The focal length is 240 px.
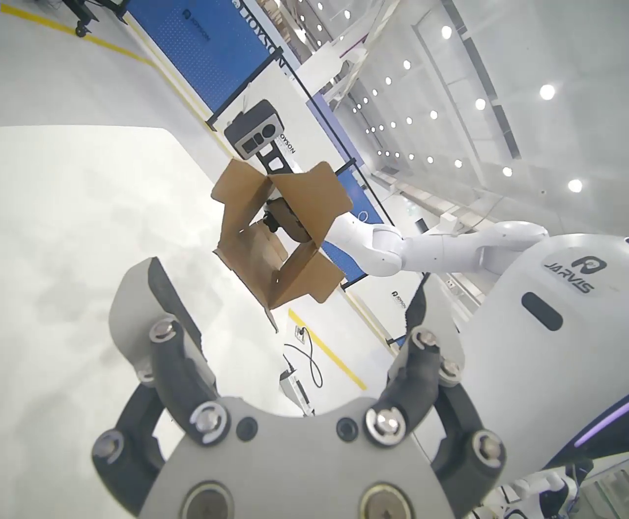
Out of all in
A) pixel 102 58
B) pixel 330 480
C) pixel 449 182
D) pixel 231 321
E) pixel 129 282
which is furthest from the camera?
pixel 449 182

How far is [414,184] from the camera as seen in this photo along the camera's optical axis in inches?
254.43

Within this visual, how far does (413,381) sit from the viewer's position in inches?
2.60

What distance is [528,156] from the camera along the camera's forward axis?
3631 millimetres

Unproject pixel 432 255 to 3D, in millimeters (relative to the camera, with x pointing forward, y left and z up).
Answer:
(545, -310, 20)

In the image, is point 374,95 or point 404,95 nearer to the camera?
point 404,95

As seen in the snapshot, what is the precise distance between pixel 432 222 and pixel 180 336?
679.5cm

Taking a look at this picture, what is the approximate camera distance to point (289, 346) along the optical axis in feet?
5.507

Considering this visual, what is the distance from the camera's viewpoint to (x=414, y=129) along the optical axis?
222.77 inches

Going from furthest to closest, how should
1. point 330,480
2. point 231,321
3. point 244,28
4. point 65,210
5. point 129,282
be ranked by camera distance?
1. point 244,28
2. point 231,321
3. point 65,210
4. point 129,282
5. point 330,480

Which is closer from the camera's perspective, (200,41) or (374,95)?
(200,41)

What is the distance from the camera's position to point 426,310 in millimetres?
95

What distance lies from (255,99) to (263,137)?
2.982 metres

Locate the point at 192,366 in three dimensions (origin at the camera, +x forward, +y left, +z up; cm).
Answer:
(7.0, 3.3, -3.1)

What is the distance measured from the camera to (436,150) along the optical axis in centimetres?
545.4

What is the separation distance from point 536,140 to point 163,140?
5.108 meters

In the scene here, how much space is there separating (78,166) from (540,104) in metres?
5.016

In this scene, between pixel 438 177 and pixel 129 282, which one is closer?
pixel 129 282

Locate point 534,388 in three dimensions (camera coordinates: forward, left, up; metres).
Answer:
(0.271, -0.294, -0.156)

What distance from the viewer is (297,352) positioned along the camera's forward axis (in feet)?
5.635

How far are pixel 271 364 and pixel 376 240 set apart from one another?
0.371m

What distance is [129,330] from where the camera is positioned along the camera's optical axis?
0.078 m

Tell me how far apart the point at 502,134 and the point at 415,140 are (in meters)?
2.309
